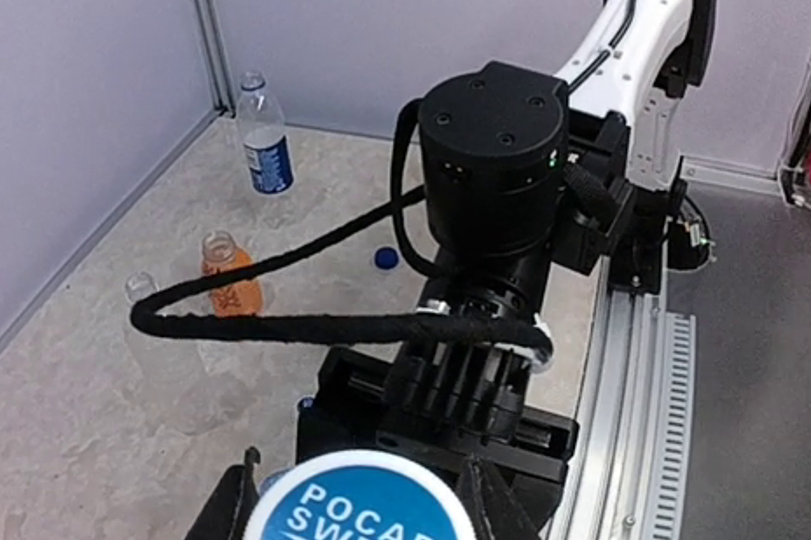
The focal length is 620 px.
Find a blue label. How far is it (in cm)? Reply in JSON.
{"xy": [271, 173], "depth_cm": 81.0}
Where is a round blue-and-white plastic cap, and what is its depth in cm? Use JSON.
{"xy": [357, 525], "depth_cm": 7.3}
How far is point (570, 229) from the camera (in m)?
0.286
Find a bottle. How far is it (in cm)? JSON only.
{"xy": [261, 114], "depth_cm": 76.3}
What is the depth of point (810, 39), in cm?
68.8
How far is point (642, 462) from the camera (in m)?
0.530
